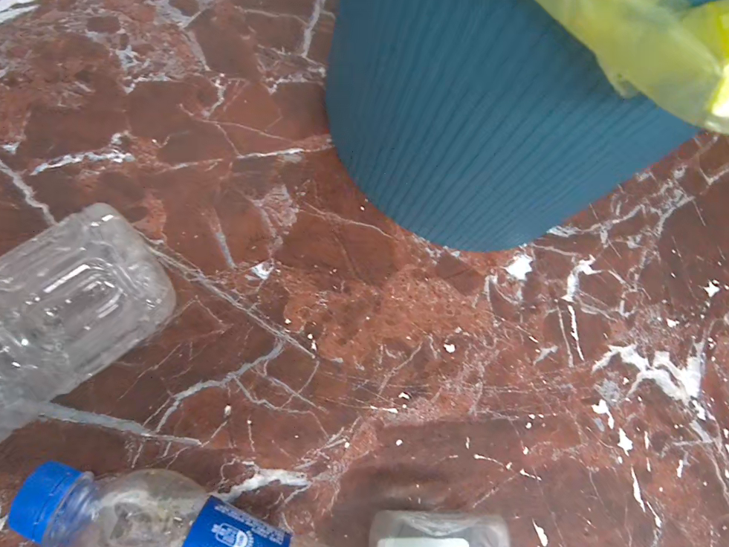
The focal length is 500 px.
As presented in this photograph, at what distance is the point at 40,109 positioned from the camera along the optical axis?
296 mm

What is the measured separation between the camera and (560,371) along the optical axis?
1.059 ft

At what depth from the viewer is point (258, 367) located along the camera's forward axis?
27.5 centimetres

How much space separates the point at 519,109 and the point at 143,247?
0.174 meters

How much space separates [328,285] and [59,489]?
168 mm

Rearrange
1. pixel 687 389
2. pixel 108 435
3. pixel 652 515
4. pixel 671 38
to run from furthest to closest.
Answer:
pixel 687 389
pixel 652 515
pixel 108 435
pixel 671 38

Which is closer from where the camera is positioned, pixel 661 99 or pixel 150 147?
pixel 661 99

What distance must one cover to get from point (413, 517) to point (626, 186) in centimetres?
29.0

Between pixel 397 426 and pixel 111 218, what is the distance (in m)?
0.180

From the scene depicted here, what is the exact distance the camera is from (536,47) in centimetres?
18.8

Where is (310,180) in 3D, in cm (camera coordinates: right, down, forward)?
(-3.6, -5.4, 32.5)

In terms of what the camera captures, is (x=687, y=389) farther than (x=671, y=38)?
Yes

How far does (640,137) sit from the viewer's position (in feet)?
0.745

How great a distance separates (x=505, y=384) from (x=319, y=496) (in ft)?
0.432

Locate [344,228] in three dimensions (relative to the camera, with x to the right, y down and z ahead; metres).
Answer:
(-0.013, -0.025, 0.319)

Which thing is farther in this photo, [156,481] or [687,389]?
[687,389]

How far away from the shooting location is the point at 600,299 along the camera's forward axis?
35.0 centimetres

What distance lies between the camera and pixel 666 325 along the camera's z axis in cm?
35.7

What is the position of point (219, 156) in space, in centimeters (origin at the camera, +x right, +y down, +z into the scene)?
(-9.1, -6.7, 31.5)

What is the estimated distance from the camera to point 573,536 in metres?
0.285

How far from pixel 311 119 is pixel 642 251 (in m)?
0.254

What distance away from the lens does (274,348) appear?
0.920 feet

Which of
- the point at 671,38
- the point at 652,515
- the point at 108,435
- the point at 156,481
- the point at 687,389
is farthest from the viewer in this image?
the point at 687,389
